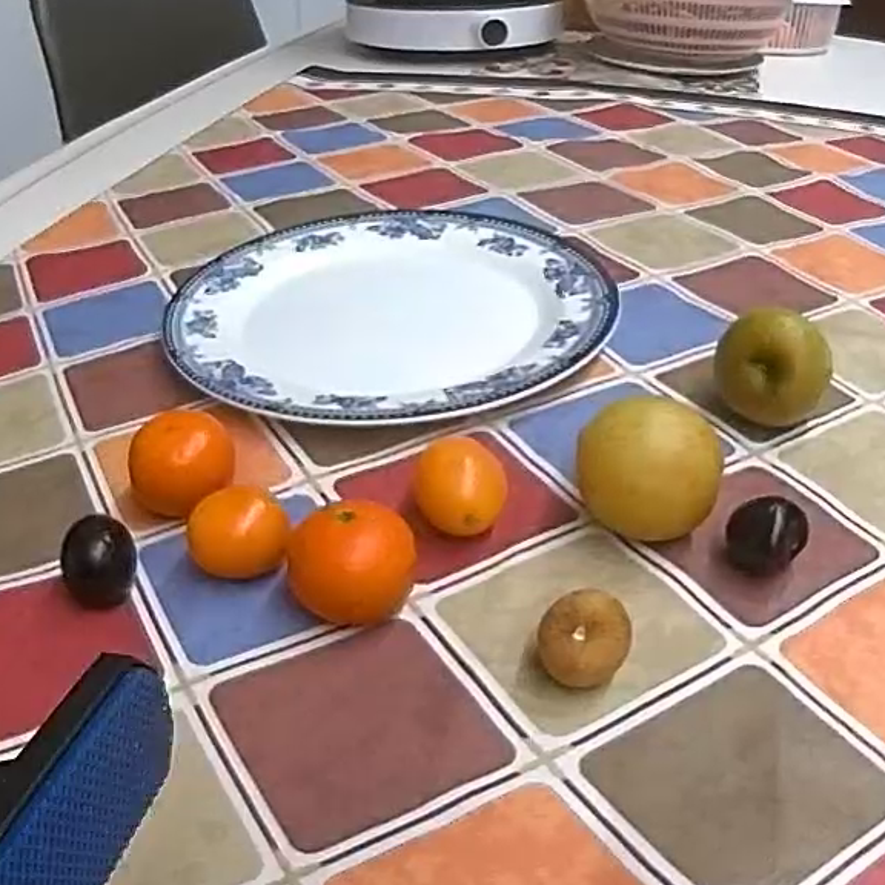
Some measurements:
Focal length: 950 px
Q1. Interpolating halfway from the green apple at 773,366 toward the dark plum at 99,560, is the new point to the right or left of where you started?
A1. left

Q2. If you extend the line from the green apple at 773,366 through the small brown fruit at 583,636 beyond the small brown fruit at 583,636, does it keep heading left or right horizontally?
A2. left

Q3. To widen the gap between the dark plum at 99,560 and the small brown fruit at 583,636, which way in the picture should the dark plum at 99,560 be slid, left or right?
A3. left

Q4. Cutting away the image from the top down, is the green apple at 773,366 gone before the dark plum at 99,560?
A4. yes

